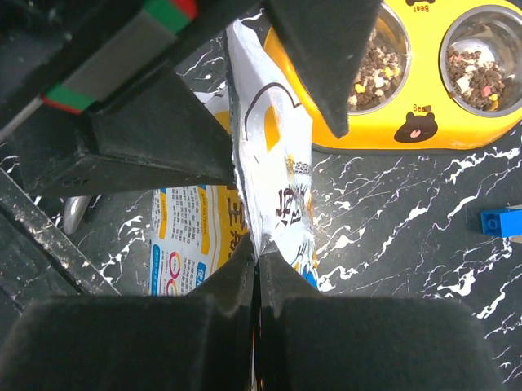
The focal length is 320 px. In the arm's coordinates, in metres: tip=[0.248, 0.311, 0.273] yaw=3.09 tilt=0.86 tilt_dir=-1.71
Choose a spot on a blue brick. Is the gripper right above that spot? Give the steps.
Blue brick: at (497, 221)
Spot straight below the gripper: (240, 212)
Offset right in the picture: about 0.336 m
Offset up in the picture: about -0.013 m
Picture right, in the arm's axes = (cos(yaw), sin(yaw)) = (cos(3.09), sin(3.09)) = (-0.999, 0.052)
Picture up, in the arm's axes = (-sin(yaw), cos(yaw)) = (-0.052, -0.999)
Move = offset right * picture right + offset up * picture up = 0.336 * (-0.999, 0.052) + (-0.013) * (-0.052, -0.999) = (-0.335, 0.030) m
Goal = tip + move = (0.248, 0.311) + (-0.335, 0.030) = (-0.087, 0.341) m
Length of the move = sqrt((-0.335)^2 + 0.030^2) = 0.336 m
Lined up (within 0.02 m)? 0.336 >= 0.02, so no
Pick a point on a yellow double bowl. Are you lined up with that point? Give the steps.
Yellow double bowl: at (367, 134)
Spot straight below the gripper: (240, 212)
Offset right in the picture: about 0.152 m
Offset up in the picture: about 0.095 m
Picture right, in the arm's axes = (cos(yaw), sin(yaw)) = (cos(3.09), sin(3.09)) = (-0.999, 0.052)
Picture up, in the arm's axes = (-sin(yaw), cos(yaw)) = (-0.052, -0.999)
Move = offset right * picture right + offset up * picture up = 0.152 * (-0.999, 0.052) + 0.095 * (-0.052, -0.999) = (-0.157, -0.087) m
Goal = tip + move = (0.248, 0.311) + (-0.157, -0.087) = (0.091, 0.224) m
Length of the move = sqrt((-0.157)^2 + (-0.087)^2) = 0.179 m
Lined up (within 0.02 m)? 0.179 >= 0.02, so no
